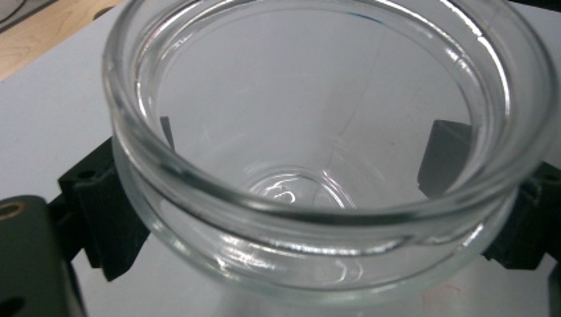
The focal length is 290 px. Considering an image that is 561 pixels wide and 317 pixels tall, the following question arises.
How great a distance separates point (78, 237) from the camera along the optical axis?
0.232 feet

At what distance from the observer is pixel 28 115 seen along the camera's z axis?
0.238m

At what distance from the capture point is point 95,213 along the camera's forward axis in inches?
2.72

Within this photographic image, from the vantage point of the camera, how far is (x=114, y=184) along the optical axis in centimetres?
7.3

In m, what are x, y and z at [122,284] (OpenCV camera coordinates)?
(-0.098, 0.078, 0.176)

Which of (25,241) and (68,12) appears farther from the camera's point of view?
(68,12)

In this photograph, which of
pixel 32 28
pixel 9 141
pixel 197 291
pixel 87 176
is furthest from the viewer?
pixel 32 28

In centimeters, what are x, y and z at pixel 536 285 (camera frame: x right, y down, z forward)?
(16.8, 8.4, 18.8)

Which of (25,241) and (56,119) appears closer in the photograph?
(25,241)

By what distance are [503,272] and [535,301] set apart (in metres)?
0.021

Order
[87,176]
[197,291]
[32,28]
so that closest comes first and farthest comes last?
[87,176], [197,291], [32,28]

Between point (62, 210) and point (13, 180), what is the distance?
7.84 inches

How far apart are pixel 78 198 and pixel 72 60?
0.274m

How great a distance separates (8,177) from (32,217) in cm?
20.5

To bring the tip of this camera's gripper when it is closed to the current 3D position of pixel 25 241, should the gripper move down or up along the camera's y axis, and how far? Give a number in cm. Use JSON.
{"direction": "down", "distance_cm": 2.2}

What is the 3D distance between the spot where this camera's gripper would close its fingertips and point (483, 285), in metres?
0.174

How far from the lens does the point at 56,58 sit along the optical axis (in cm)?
27.1

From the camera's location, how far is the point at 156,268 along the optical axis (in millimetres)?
182

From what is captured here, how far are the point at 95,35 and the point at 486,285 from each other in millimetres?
402

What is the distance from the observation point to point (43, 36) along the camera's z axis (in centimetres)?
30.8

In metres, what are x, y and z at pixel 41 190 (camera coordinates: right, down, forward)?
(-0.173, 0.023, 0.206)

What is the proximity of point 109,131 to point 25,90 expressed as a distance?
0.091m

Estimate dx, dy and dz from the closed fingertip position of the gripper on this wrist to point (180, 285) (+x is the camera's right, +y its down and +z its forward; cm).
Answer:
(-6.7, 8.4, 6.9)

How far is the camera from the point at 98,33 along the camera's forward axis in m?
0.294

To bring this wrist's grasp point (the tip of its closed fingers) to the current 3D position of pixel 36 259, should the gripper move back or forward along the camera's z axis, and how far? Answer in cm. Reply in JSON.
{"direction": "back", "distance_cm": 5.3}

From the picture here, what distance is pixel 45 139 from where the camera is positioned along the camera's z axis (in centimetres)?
22.8
